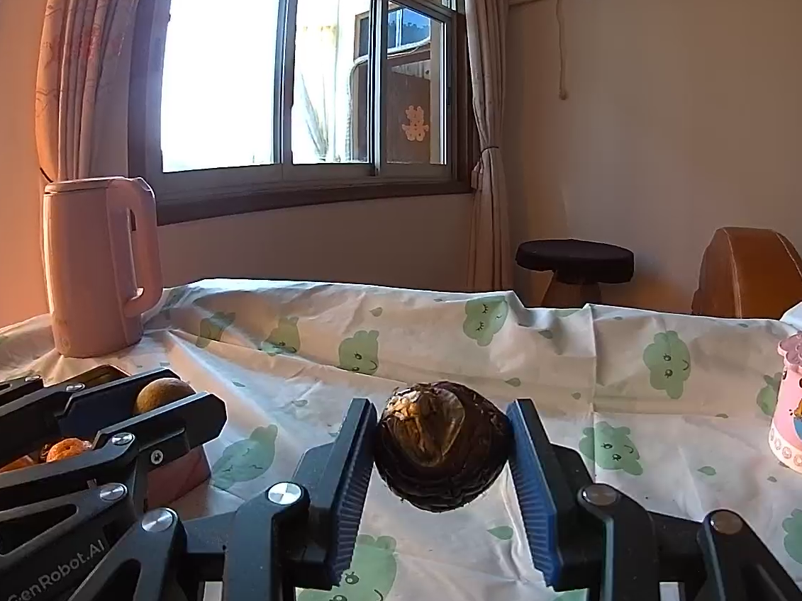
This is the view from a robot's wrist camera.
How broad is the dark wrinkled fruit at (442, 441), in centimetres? 3.4 cm
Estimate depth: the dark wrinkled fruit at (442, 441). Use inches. 4.0 in
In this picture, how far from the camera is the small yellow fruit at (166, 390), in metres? 0.138 m
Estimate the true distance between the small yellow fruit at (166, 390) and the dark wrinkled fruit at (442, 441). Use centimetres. 10.8 cm
